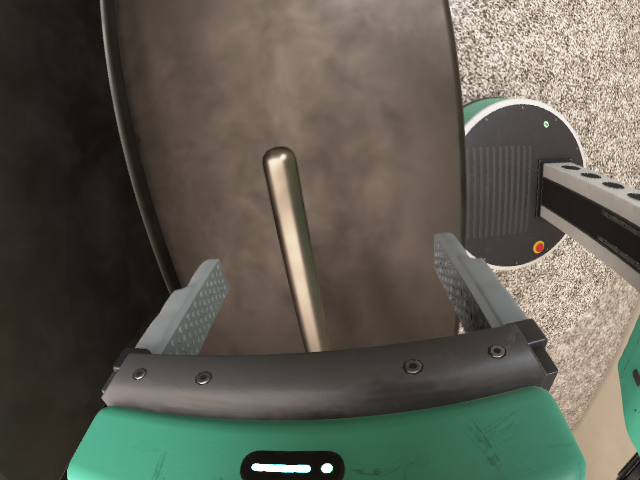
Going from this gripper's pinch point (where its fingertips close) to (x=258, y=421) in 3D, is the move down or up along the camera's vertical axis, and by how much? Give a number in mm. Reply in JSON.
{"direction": "down", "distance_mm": 26}

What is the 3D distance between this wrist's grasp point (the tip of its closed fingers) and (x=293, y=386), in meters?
0.10

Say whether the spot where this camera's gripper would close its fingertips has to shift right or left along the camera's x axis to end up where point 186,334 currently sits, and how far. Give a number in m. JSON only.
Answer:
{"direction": "left", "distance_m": 0.057}

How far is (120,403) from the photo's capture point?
0.213 feet

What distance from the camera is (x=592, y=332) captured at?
4.677 feet

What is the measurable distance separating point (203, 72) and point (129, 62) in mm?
115

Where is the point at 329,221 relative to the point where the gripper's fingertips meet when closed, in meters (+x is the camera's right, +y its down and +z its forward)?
(0.009, -0.035, 0.243)

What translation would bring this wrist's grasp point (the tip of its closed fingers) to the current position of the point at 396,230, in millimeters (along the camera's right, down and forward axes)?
(95, -24, 243)

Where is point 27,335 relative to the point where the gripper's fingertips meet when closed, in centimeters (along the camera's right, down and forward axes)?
(-24.2, 6.6, 1.4)

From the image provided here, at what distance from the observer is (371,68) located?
32.9cm

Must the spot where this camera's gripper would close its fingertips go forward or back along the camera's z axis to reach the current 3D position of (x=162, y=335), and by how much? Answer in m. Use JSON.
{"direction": "back", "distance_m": 0.056}

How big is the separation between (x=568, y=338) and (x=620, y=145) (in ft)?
3.66

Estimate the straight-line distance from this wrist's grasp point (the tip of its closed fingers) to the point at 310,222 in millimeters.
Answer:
248

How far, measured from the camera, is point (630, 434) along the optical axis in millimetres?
262

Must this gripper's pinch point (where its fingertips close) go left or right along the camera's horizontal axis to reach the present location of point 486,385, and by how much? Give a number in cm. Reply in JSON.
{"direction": "right", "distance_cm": 3.2}

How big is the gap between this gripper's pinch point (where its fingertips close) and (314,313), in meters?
0.07

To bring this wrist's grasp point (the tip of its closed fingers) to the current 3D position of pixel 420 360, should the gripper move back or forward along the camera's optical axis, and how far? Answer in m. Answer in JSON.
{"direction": "back", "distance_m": 0.096}

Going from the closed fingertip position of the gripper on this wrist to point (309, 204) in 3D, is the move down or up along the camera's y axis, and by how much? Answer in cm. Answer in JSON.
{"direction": "up", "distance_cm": 5.6}

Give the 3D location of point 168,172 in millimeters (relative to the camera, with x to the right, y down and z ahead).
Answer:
(-201, -90, 391)

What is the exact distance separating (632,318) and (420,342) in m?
2.44
